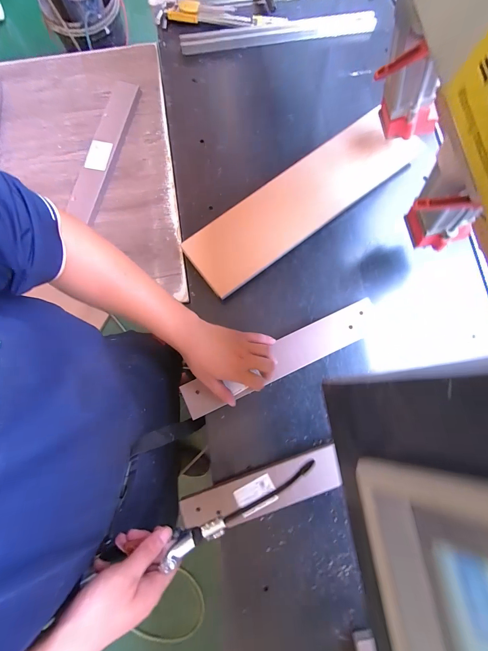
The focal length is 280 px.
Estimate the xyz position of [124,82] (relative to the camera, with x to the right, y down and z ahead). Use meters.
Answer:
(-0.251, -0.503, 0.587)

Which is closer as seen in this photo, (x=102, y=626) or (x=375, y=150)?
(x=102, y=626)

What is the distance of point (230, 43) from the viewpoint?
626 mm

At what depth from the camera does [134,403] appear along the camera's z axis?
37.8 cm

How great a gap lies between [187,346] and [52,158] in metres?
0.50

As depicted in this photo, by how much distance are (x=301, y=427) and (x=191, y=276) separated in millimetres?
329

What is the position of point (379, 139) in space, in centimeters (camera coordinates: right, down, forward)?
(25.7, -35.4, 54.6)

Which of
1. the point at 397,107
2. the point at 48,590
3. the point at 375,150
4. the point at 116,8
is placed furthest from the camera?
the point at 116,8

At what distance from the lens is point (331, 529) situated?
446mm

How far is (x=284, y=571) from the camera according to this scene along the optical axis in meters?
0.43

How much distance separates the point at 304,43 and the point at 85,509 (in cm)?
92.2

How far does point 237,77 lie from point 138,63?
0.720 feet

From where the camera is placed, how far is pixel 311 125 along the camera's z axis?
1.839 ft

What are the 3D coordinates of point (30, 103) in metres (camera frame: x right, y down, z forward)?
(-0.449, -0.463, 0.589)

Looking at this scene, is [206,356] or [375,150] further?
[375,150]

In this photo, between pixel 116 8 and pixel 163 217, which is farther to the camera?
pixel 116 8

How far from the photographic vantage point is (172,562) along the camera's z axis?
1.018 feet

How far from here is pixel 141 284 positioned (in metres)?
0.35

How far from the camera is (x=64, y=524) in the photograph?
23.8 cm

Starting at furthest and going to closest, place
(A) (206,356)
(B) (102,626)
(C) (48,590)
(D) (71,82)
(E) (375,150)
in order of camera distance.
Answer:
(D) (71,82), (E) (375,150), (A) (206,356), (B) (102,626), (C) (48,590)

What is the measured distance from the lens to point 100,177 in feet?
1.82

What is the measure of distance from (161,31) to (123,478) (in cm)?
87.7

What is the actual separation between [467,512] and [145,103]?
2.518 feet
